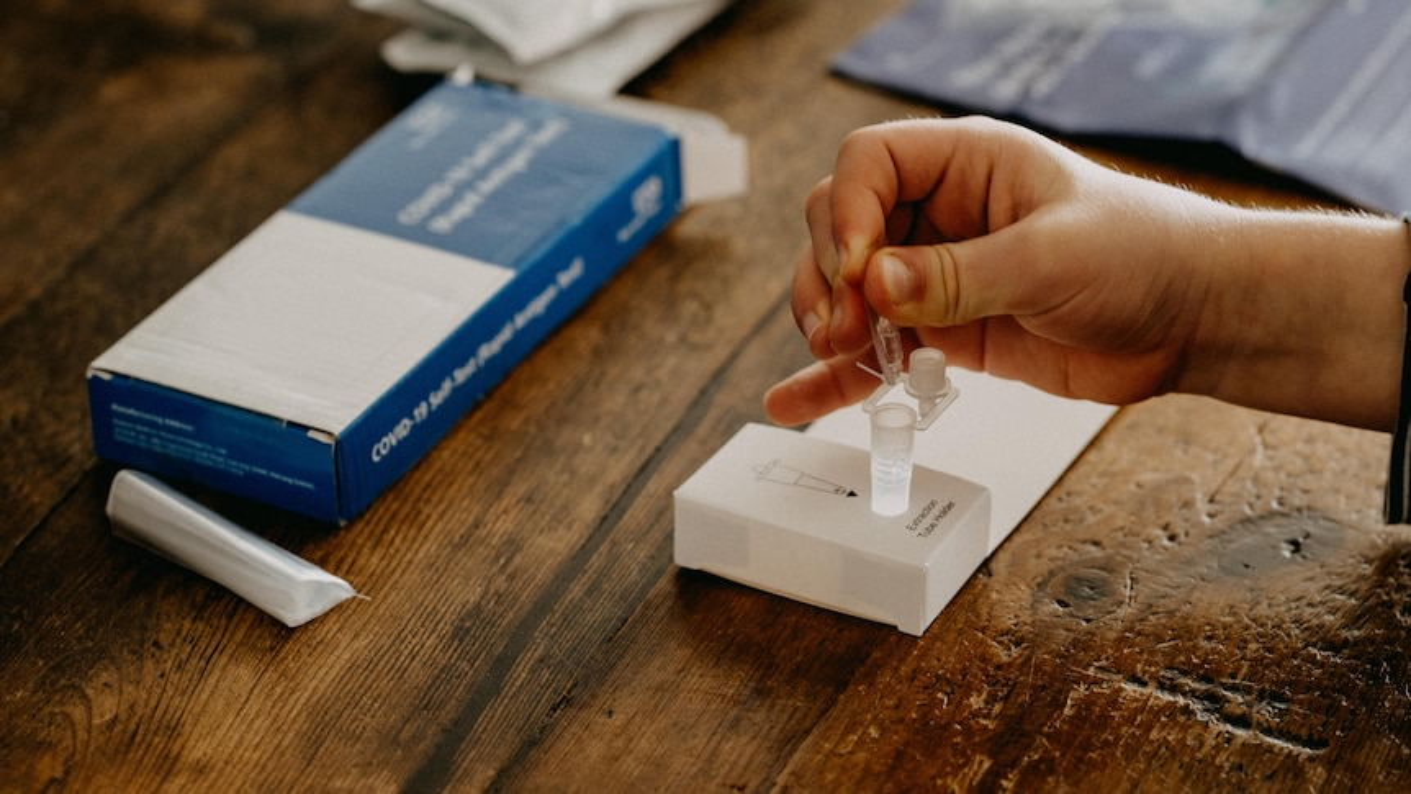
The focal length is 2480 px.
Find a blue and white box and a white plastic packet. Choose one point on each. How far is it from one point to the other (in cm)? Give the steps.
Blue and white box: pixel (383, 297), depth ~ 62.2 cm
White plastic packet: pixel (220, 549), depth ~ 56.6 cm
Offset in the image plane ~ 6.7 cm
Depth offset = 62.2 - 56.6 = 5.6 cm
Distance = sqrt(offset in the image plane**2 + depth offset**2) = sqrt(6.7**2 + 5.6**2) = 8.7 cm
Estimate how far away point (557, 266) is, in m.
0.650
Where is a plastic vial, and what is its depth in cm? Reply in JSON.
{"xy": [892, 457], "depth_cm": 54.9}
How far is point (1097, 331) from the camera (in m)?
0.568
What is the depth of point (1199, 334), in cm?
57.4
